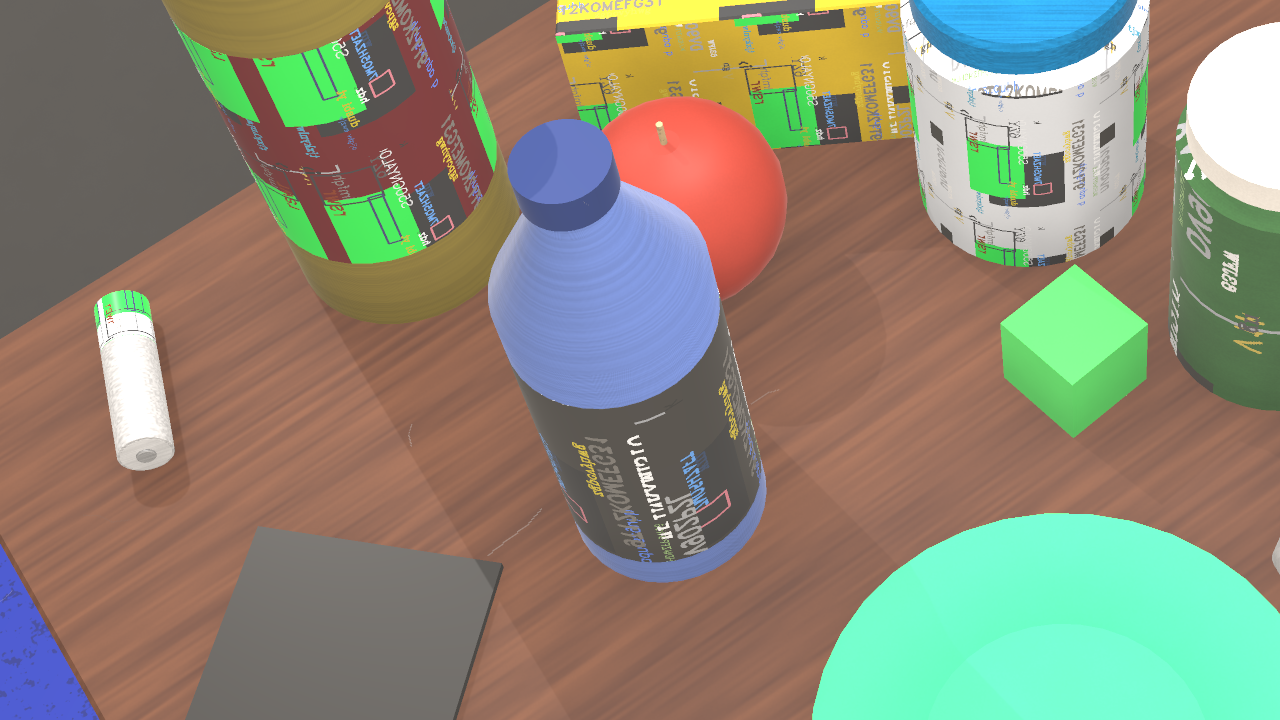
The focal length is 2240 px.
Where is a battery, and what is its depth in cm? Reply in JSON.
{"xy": [133, 381], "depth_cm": 82.6}
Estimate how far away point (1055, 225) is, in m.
0.78
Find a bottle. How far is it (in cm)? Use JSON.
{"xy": [625, 361], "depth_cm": 65.4}
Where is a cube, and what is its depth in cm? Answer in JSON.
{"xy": [1074, 350], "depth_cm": 74.8}
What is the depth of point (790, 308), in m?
0.82
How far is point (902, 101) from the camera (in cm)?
83.2
